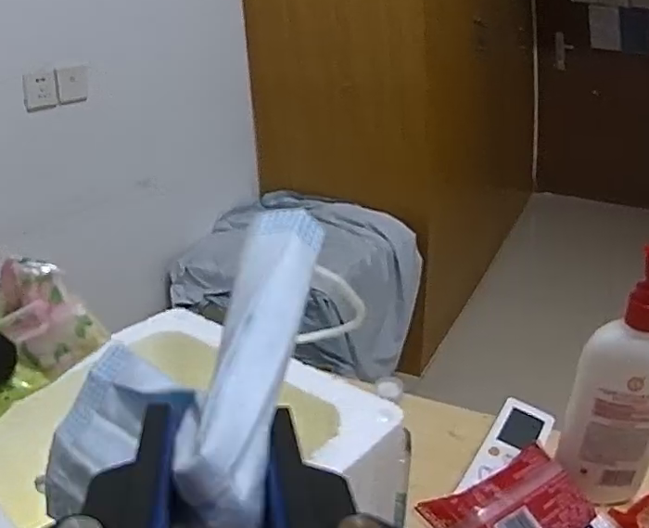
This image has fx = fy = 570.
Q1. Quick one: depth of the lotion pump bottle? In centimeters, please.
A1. 34.2 cm

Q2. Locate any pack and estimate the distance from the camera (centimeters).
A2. (44, 326), 18.3 cm

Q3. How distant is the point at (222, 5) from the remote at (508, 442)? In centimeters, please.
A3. 154.1 cm

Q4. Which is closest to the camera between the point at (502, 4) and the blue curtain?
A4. I can't find the blue curtain in this picture.

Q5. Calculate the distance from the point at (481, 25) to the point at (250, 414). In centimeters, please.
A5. 229.3 cm

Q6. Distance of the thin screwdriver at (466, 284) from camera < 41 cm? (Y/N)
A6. The camera can't see the thin screwdriver from here.

